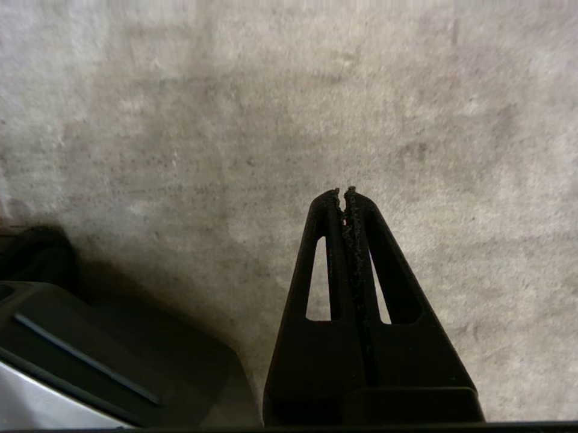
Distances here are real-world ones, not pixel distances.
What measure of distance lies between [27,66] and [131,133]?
0.124 m

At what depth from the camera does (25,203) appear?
0.476 metres

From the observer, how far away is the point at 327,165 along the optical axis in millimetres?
448

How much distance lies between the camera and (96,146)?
0.453m

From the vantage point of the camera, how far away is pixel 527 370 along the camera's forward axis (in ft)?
1.703

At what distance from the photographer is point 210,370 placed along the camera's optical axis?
0.397m

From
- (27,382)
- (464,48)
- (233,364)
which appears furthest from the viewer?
(233,364)

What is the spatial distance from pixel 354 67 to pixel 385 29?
1.90 inches

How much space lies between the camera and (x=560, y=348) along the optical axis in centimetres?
50.7

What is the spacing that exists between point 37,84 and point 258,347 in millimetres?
400

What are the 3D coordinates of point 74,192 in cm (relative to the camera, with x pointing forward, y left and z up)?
(47.0, 25.0, 2.9)

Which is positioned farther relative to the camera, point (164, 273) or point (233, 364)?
point (164, 273)

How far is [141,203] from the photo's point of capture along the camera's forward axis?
47.1 centimetres

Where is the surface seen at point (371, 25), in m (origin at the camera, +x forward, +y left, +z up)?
(0.402, -0.086, 0.198)

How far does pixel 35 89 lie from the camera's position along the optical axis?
43.7 centimetres

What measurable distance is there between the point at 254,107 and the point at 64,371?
30.0 centimetres

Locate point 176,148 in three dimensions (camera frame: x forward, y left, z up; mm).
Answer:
(450, 126, 78)

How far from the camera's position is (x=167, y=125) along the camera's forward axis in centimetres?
44.3

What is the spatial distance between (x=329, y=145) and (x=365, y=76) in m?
0.083

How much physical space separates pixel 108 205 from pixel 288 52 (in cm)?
27.2

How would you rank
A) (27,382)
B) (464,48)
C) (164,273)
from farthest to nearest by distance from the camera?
(164,273) > (464,48) > (27,382)

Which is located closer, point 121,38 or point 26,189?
point 121,38

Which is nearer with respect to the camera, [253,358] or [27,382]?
[27,382]
